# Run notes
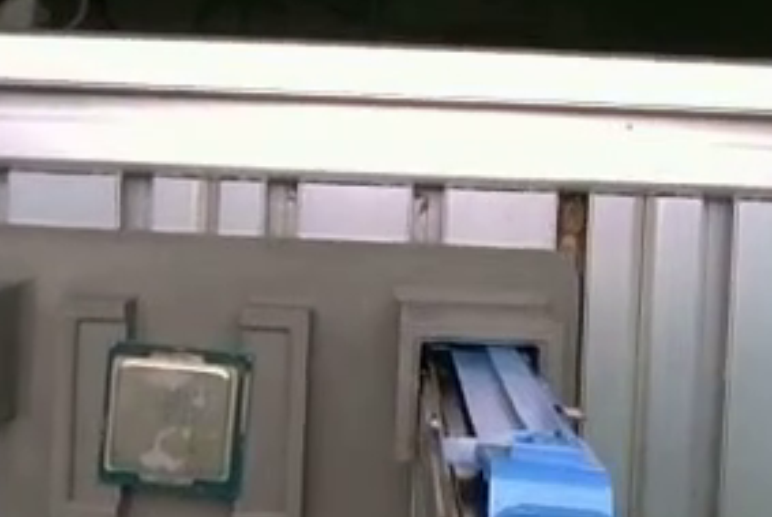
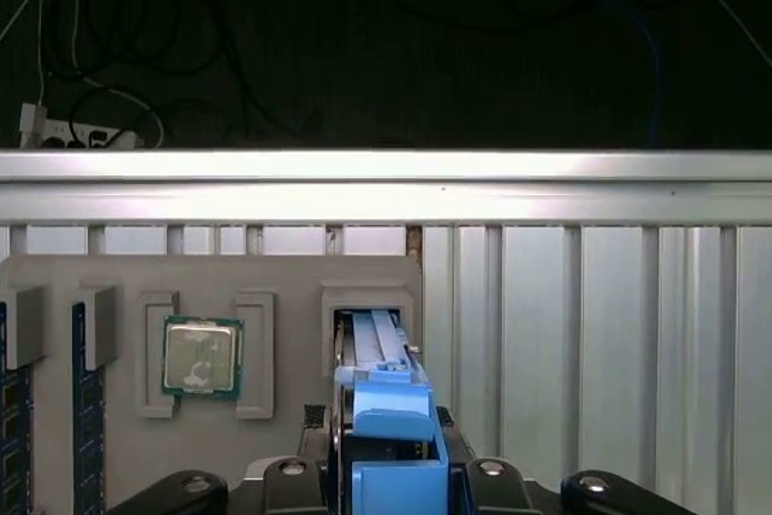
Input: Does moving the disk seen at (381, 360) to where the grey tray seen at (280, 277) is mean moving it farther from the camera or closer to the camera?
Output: farther
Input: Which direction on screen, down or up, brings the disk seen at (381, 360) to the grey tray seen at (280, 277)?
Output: up
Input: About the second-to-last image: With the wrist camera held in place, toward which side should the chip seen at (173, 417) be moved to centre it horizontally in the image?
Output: right
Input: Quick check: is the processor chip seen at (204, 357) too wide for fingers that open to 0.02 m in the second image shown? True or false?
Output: true
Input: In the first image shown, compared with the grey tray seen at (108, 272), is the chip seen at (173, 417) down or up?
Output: down
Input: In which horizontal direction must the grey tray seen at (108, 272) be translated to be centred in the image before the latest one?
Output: right
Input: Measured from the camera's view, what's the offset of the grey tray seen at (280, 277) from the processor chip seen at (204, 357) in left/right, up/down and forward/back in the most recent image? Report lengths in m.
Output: 0.034 m right, then 0.036 m up, then 0.012 m forward
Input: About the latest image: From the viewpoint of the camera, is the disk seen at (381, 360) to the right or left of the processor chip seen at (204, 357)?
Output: right
